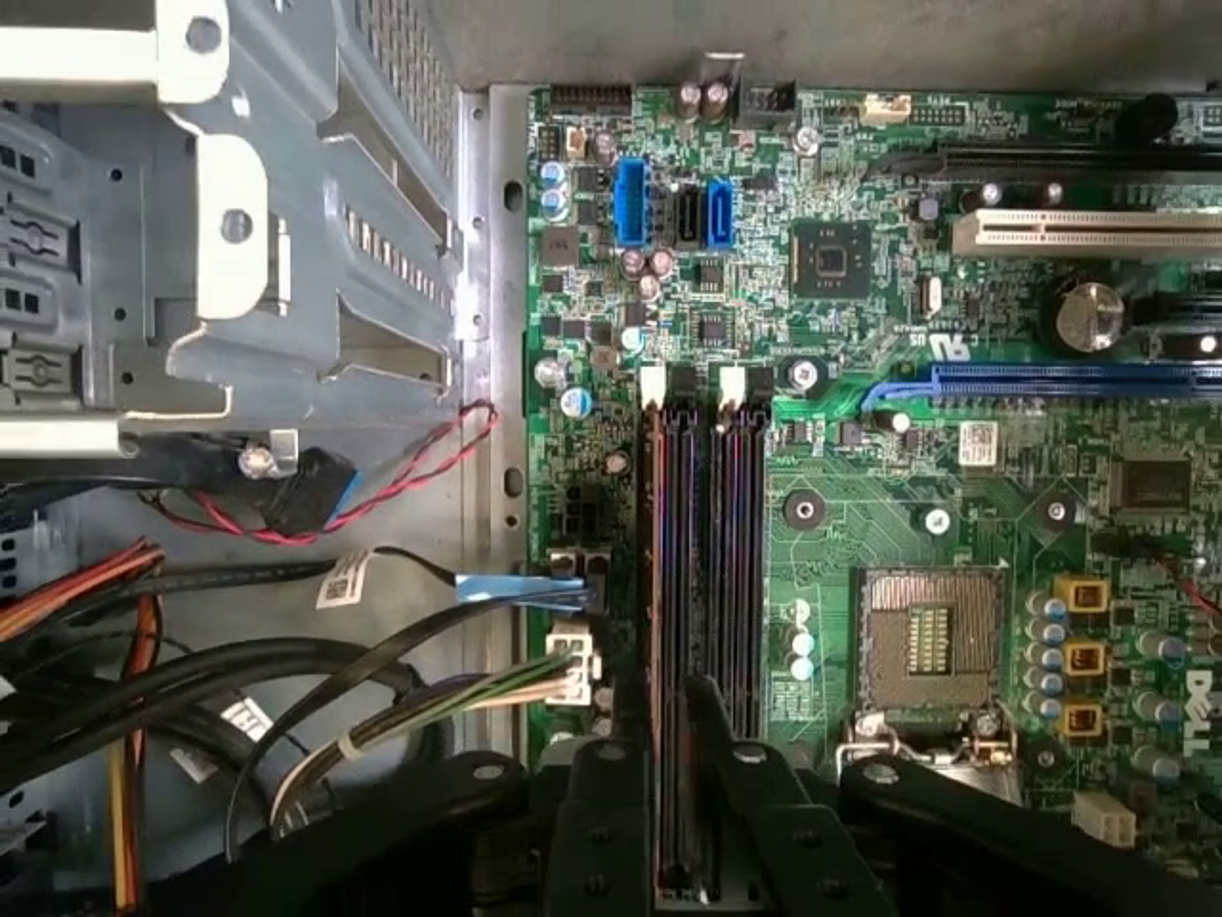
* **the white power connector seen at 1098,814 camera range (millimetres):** 220
